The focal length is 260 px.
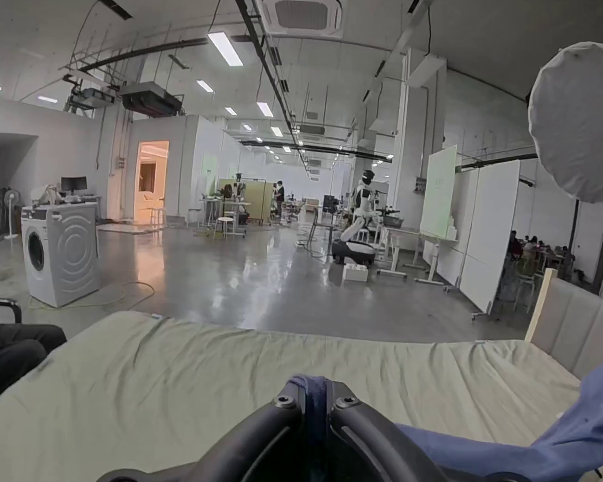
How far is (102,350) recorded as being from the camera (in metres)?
0.646

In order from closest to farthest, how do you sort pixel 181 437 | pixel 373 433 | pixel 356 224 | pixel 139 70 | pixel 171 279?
pixel 373 433 → pixel 181 437 → pixel 171 279 → pixel 356 224 → pixel 139 70

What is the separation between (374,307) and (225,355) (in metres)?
2.081

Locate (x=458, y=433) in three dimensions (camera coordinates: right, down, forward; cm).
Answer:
(39.5, 47.7, 46.2)

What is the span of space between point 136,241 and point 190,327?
4.495 meters

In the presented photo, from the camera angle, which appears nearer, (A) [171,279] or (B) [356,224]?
(A) [171,279]

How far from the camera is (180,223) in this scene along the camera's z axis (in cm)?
653.9

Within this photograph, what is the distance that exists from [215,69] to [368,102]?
14.215 feet

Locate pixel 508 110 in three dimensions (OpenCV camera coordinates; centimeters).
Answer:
(605.2, -414.1, 569.7)

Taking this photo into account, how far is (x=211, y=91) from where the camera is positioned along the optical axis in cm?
683.4

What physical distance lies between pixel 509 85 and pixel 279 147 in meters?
6.592

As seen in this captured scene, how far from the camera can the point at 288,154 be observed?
23.461ft

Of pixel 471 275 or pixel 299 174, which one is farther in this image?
pixel 299 174

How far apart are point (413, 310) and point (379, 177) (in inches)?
211.13

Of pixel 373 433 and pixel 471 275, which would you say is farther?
pixel 471 275

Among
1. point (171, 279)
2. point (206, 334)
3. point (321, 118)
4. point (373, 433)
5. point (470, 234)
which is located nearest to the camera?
point (373, 433)

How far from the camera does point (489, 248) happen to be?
2.537 metres

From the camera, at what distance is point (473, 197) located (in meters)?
3.078

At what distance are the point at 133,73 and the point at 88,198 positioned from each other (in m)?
3.533

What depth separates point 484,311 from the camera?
7.847 feet

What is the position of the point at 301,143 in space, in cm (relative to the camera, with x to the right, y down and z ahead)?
(-2.6, -286.5, 748.1)

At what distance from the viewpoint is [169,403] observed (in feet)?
1.682

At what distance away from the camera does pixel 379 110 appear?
642.9 centimetres
